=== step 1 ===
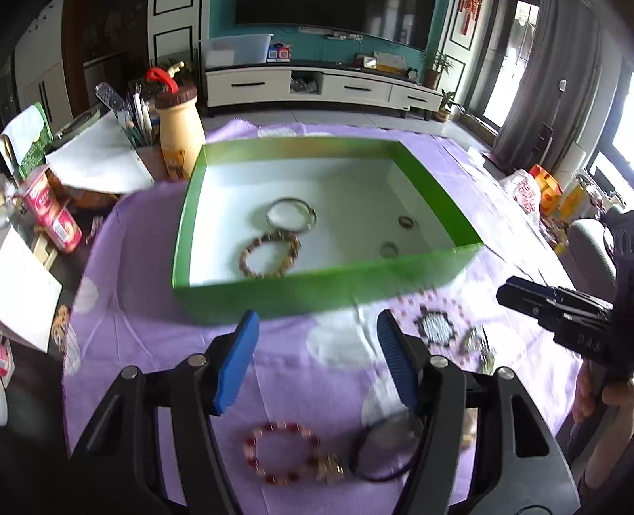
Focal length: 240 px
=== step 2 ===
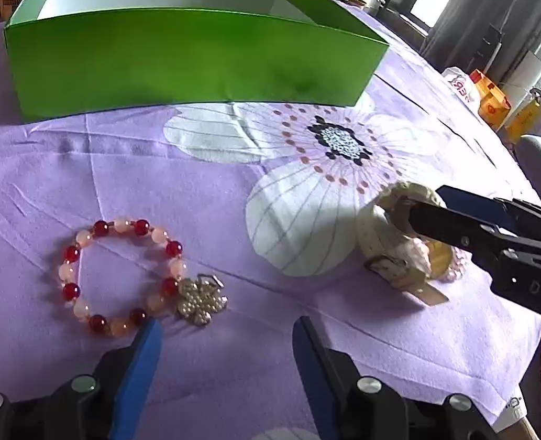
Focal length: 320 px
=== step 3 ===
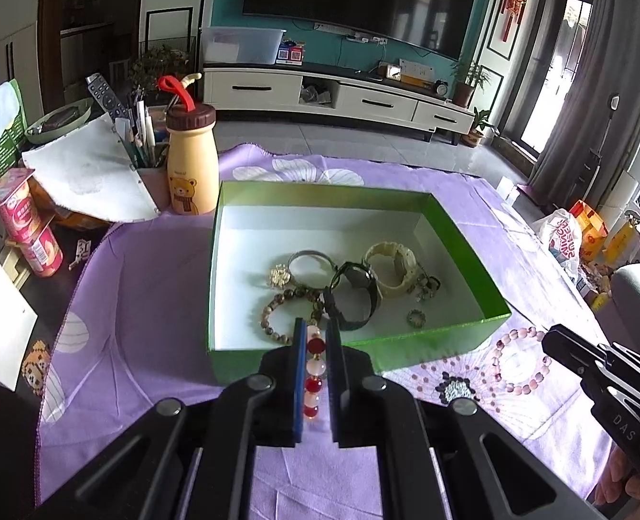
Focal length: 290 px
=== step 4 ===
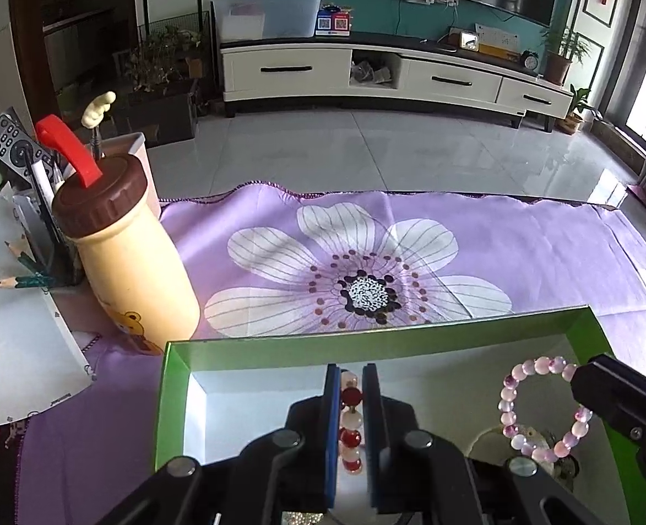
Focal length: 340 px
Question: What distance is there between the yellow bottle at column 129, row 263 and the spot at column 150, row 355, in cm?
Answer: 9.3

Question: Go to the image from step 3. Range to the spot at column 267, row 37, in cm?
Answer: 129.6

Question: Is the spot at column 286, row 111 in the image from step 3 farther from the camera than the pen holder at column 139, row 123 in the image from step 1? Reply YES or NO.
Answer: YES

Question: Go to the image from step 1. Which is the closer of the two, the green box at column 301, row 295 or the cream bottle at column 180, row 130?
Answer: green box

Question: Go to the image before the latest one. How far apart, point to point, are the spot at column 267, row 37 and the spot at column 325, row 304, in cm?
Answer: 167.5

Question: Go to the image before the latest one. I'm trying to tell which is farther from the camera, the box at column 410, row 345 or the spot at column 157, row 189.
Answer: spot at column 157, row 189

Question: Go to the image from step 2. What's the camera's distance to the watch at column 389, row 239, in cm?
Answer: 17.7

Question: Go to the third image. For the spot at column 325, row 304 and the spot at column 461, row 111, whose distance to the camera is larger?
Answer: spot at column 461, row 111

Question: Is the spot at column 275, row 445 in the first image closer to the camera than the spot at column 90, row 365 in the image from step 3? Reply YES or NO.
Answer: YES

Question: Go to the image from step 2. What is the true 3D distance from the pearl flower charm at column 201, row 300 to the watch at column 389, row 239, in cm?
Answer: 11.0

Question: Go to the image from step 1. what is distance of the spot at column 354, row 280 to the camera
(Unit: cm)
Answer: 18.2

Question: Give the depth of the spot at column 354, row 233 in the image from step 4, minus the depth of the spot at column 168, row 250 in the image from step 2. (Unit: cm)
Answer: 18.7

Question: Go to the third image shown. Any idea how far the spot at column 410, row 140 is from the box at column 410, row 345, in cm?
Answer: 212.2

